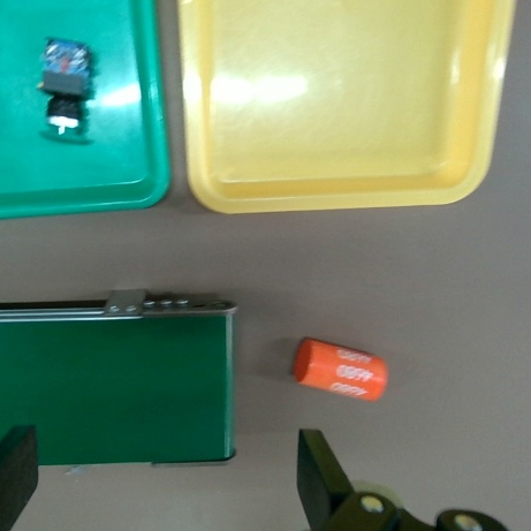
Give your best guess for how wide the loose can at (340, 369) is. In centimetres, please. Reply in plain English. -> The breadth of the loose can at (340, 369) is about 4.6 centimetres.
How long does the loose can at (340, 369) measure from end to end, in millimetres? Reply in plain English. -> The longest measurement of the loose can at (340, 369) is around 93 millimetres.
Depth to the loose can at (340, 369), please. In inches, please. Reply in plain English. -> From the lens, the loose can at (340, 369) is about 17.2 inches away.
